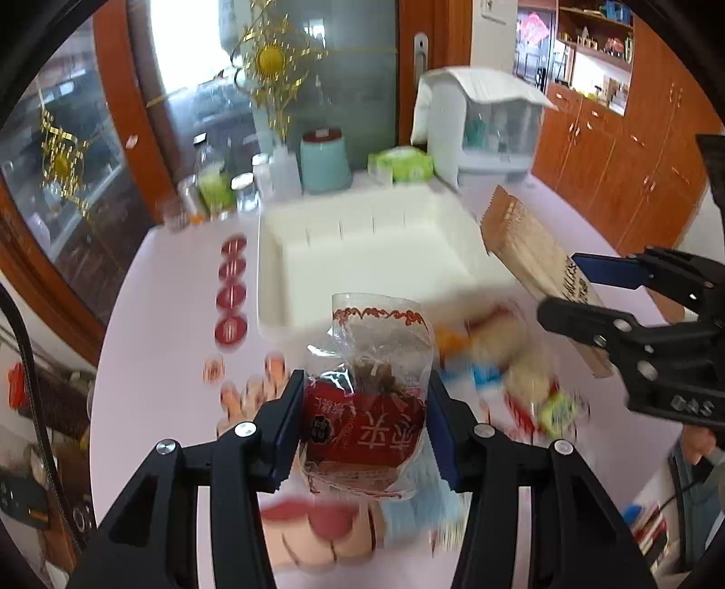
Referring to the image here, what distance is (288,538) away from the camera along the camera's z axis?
0.704 ft

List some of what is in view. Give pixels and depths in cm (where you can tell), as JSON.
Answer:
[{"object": "white bin", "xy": [363, 254], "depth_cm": 46.1}, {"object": "worktop", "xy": [181, 290], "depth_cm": 43.5}, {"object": "clear-and-red snack bag", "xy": [372, 385]}]

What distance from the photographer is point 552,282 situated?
0.12 m

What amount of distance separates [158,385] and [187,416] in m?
0.08

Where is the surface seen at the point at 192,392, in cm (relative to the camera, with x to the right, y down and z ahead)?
(-23.1, 11.8, 32.0)

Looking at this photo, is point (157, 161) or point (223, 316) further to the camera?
point (157, 161)

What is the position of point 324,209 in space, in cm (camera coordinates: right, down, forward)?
(-6.0, -16.2, 43.9)

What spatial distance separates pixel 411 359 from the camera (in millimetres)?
103

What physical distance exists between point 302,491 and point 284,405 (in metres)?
0.23

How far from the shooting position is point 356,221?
0.47 meters

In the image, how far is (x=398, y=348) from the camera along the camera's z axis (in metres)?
0.10

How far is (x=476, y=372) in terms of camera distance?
1.002 feet

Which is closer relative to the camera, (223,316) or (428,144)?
(223,316)

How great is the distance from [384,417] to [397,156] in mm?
614

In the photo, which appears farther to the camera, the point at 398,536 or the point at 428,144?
the point at 428,144

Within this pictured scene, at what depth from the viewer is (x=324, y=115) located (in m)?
0.55

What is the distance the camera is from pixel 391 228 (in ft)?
1.63

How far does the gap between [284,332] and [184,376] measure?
0.20m
